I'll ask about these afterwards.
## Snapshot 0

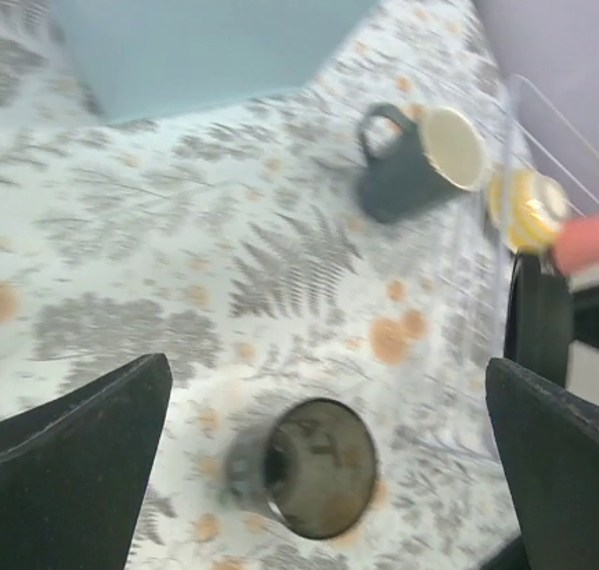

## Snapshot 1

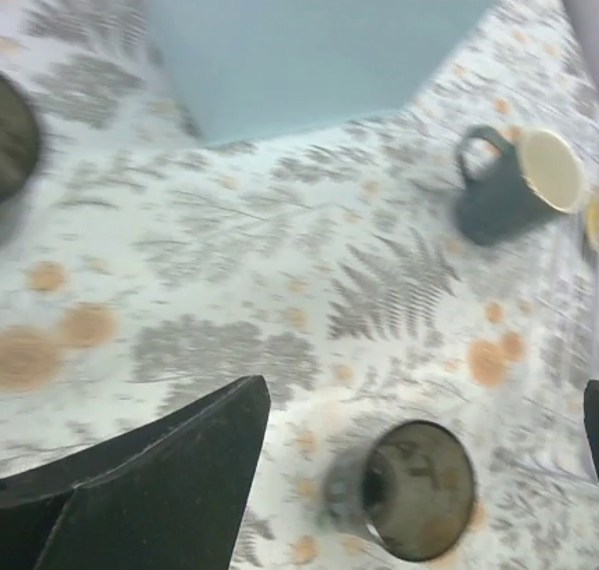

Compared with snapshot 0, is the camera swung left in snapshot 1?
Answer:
Yes
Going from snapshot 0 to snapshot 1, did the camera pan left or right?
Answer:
Left
